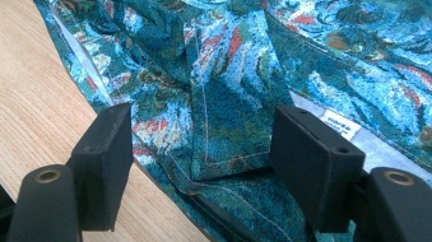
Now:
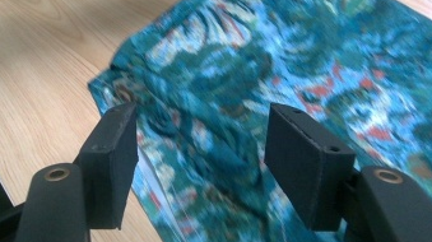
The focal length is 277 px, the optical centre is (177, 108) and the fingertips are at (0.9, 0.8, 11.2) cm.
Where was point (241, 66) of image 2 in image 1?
out of view
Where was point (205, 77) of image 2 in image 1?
out of view
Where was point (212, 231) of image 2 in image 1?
[143, 102]
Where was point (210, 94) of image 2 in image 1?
out of view
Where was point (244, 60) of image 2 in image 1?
out of view
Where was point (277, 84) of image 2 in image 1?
out of view
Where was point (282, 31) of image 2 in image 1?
out of view
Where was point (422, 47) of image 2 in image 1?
out of view
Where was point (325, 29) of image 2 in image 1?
out of view
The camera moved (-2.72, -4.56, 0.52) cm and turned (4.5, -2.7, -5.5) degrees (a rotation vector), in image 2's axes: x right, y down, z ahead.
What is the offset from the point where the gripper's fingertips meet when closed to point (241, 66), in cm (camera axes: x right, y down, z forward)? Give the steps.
Same point in image 1: out of view, so can't triangulate
Depth ≈ 18.0 cm
Right of the camera = (x - centre x) × depth / focal length = (241 - 177) × 18.0 / 277 = 4.2 cm
Down from the camera = (y - centre y) × depth / focal length = (66 - 108) × 18.0 / 277 = -2.7 cm
Offset = (right, down, depth) - fingertips = (4.2, -2.7, 18.0) - (0.9, 0.8, 11.2) = (3.3, -3.5, 6.8) cm
Would closing now pinch that exact spot? no
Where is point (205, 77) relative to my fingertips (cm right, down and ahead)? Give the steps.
Same point in image 1: out of view, so can't triangulate
Depth ≈ 18.2 cm
Right of the camera = (x - centre x) × depth / focal length = (205 - 177) × 18.2 / 277 = 1.8 cm
Down from the camera = (y - centre y) × depth / focal length = (77 - 108) × 18.2 / 277 = -2.0 cm
Offset = (right, down, depth) - fingertips = (1.8, -2.0, 18.2) - (0.9, 0.8, 11.2) = (0.9, -2.8, 7.0) cm
Would closing now pinch that exact spot? no
